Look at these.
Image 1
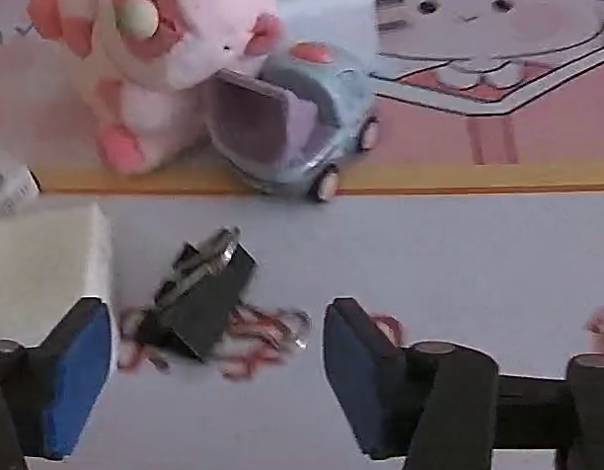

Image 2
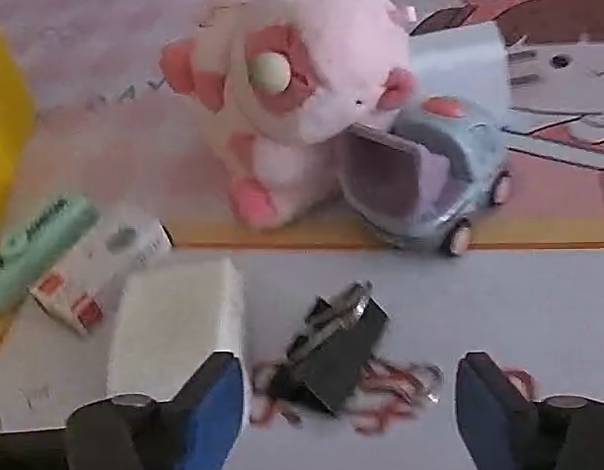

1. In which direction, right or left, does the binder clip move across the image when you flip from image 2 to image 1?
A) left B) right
A
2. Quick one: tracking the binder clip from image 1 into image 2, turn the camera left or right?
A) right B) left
A
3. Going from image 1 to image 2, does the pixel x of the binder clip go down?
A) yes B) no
B
